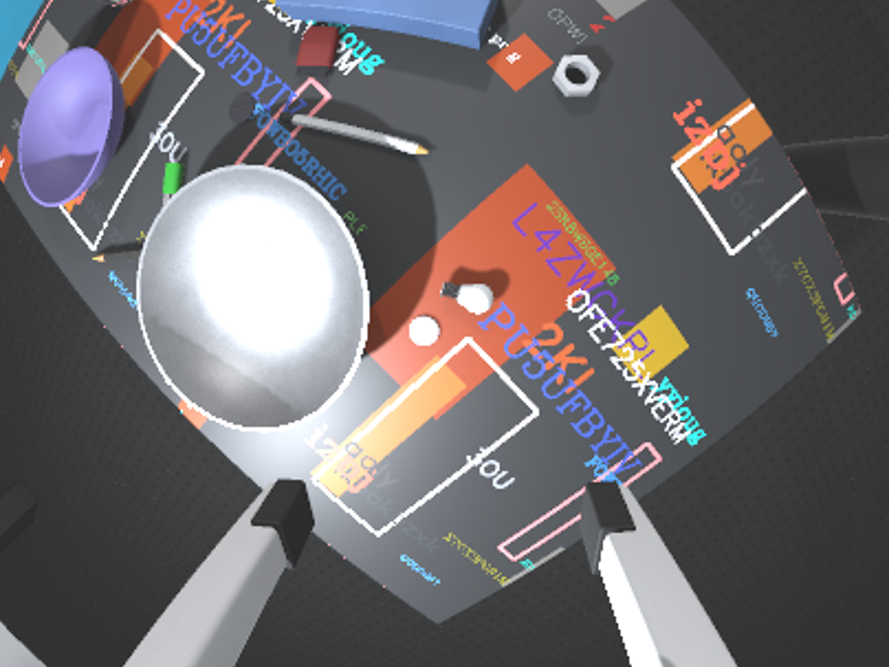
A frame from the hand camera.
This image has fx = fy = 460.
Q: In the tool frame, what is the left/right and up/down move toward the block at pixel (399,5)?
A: left: 42 mm; up: 201 mm
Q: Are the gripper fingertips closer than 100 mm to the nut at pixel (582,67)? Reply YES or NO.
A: NO
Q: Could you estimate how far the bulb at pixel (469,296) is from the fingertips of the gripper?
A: about 207 mm
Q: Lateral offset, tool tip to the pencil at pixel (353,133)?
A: left: 76 mm
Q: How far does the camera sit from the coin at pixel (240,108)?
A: about 250 mm
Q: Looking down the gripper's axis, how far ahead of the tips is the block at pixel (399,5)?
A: about 194 mm
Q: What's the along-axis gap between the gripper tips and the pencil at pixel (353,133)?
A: about 220 mm
